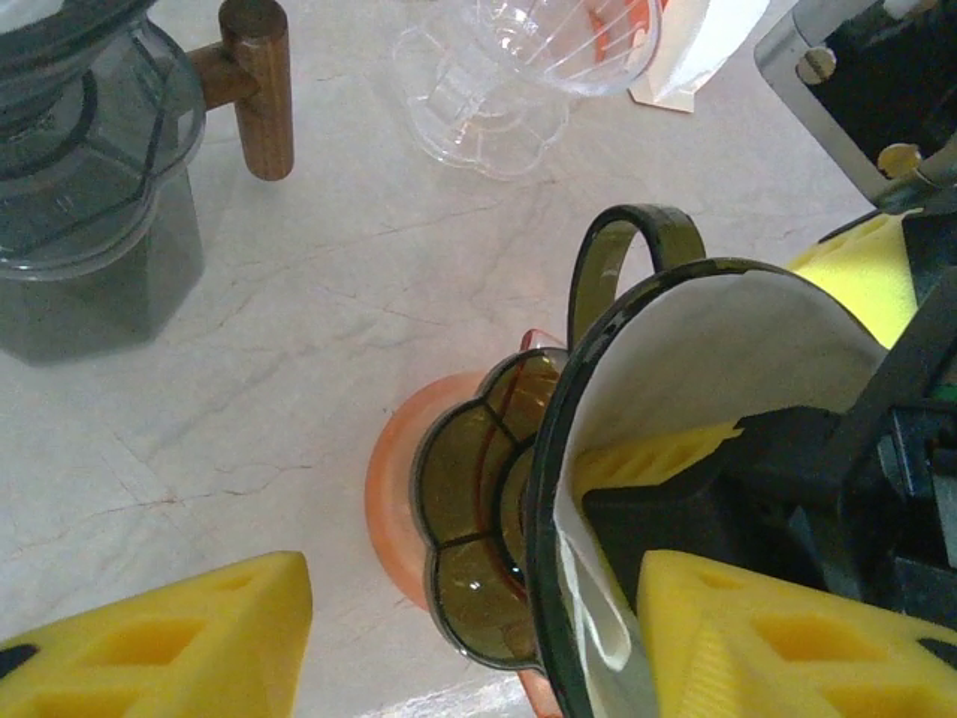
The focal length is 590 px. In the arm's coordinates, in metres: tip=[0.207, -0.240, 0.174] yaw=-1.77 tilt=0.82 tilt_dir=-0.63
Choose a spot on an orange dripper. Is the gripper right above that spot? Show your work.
Orange dripper: at (392, 501)
Where the gripper would land: (309, 550)
Gap right in the picture ≈ 0.032 m
Gap up in the picture ≈ 0.019 m
Picture right, in the arm's axes = (cos(yaw), sin(yaw)) = (cos(-1.77), sin(-1.77)) = (-0.198, -0.980)
Picture up, in the arm's axes = (-sin(yaw), cos(yaw)) = (0.980, -0.198)
Move = gap right * picture right + gap up * picture up = 0.032 * (-0.198, -0.980) + 0.019 * (0.980, -0.198) = (0.012, -0.035) m
Goal = tip + move = (0.207, -0.240) + (0.012, -0.035) = (0.219, -0.275) m
Length of the move = sqrt(0.012^2 + (-0.035)^2) = 0.037 m
Lined up (within 0.02 m)? 0.037 >= 0.02, so no
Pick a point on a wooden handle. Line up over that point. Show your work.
Wooden handle: at (254, 90)
Where the gripper would land: (309, 550)
Gap right in the picture ≈ -0.039 m
Gap up in the picture ≈ 0.143 m
Picture right, in the arm's axes = (cos(yaw), sin(yaw)) = (cos(-1.77), sin(-1.77)) = (-0.198, -0.980)
Picture up, in the arm's axes = (-sin(yaw), cos(yaw)) = (0.980, -0.198)
Move = gap right * picture right + gap up * picture up = -0.039 * (-0.198, -0.980) + 0.143 * (0.980, -0.198) = (0.148, 0.010) m
Goal = tip + move = (0.207, -0.240) + (0.148, 0.010) = (0.355, -0.230) m
Length of the move = sqrt(0.148^2 + 0.010^2) = 0.148 m
Lined up before moving (within 0.02 m)? 0.148 >= 0.02, so no
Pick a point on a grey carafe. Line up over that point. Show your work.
Grey carafe: at (90, 195)
Where the gripper would land: (309, 550)
Gap right in the picture ≈ -0.072 m
Gap up in the picture ≈ 0.084 m
Picture right, in the arm's axes = (cos(yaw), sin(yaw)) = (cos(-1.77), sin(-1.77)) = (-0.198, -0.980)
Picture up, in the arm's axes = (-sin(yaw), cos(yaw)) = (0.980, -0.198)
Move = gap right * picture right + gap up * picture up = -0.072 * (-0.198, -0.980) + 0.084 * (0.980, -0.198) = (0.097, 0.054) m
Goal = tip + move = (0.207, -0.240) + (0.097, 0.054) = (0.304, -0.186) m
Length of the move = sqrt(0.097^2 + 0.054^2) = 0.111 m
Lined up before moving (within 0.02 m)? 0.111 >= 0.02, so no
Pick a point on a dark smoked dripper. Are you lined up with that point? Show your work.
Dark smoked dripper: at (479, 524)
Where the gripper would land: (309, 550)
Gap right in the picture ≈ 0.031 m
Gap up in the picture ≈ 0.009 m
Picture right, in the arm's axes = (cos(yaw), sin(yaw)) = (cos(-1.77), sin(-1.77)) = (-0.198, -0.980)
Picture up, in the arm's axes = (-sin(yaw), cos(yaw)) = (0.980, -0.198)
Move = gap right * picture right + gap up * picture up = 0.031 * (-0.198, -0.980) + 0.009 * (0.980, -0.198) = (0.003, -0.032) m
Goal = tip + move = (0.207, -0.240) + (0.003, -0.032) = (0.210, -0.272) m
Length of the move = sqrt(0.003^2 + (-0.032)^2) = 0.032 m
Lined up (within 0.02 m)? 0.032 >= 0.02, so no
